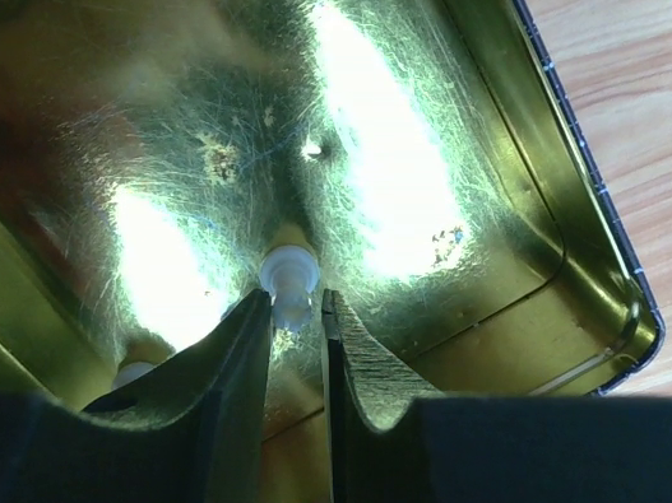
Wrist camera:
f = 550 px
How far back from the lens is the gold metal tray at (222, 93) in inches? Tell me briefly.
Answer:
The camera sees the gold metal tray at (222, 93) at a depth of 6.0 inches.
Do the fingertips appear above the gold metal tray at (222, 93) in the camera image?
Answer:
No.
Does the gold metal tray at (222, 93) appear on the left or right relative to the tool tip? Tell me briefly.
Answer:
To reach the gold metal tray at (222, 93), the hand has to go left.
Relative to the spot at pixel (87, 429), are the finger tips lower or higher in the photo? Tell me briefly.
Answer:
The finger tips are higher in the photo.
